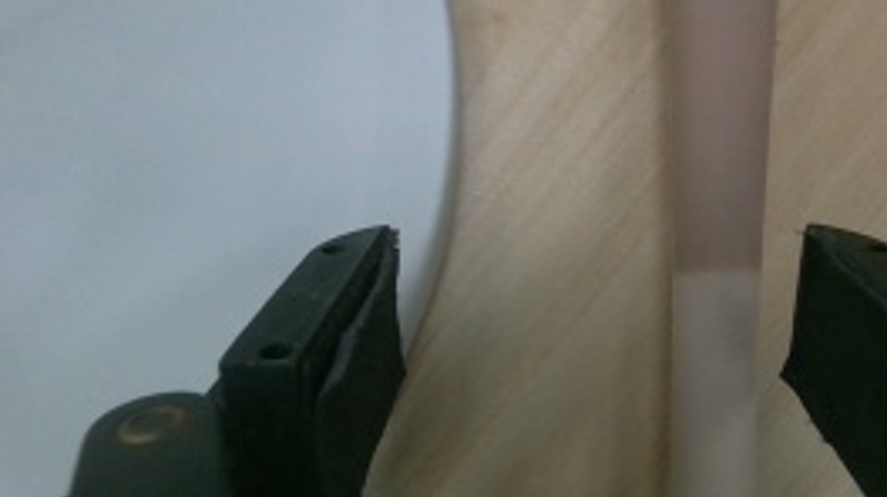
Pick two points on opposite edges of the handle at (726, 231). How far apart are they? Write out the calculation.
Real span ≈ 1.7 cm
Endpoints: (670, 231), (761, 231)
Span in the image = 761 - 670 = 91 px
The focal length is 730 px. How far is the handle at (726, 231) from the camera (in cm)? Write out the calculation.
Distance = focal length × real span / span in the image = 730 × 1.7 / 91 = 13.6 cm
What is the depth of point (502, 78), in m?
0.134
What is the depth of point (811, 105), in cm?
13.7
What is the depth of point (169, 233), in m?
0.115
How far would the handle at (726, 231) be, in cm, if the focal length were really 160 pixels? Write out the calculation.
Distance = focal length × real span / span in the image = 160 × 1.7 / 91 = 3.0 cm
